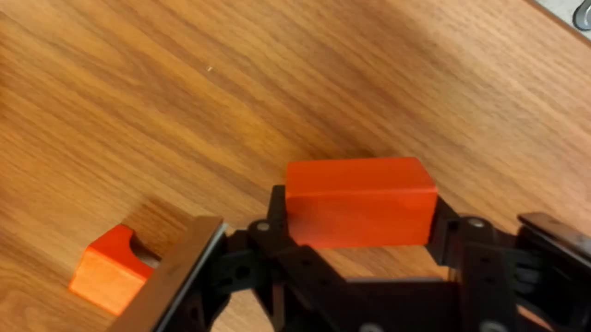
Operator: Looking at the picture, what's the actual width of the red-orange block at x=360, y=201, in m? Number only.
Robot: 0.038
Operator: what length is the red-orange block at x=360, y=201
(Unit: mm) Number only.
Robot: 60
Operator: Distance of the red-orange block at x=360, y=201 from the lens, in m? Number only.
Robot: 0.135
